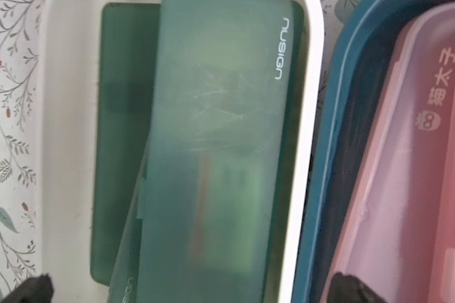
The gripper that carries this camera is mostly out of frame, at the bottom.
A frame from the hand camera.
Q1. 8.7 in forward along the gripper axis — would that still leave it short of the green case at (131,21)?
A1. No

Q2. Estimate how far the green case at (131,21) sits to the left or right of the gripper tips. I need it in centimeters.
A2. 4.2 cm to the left

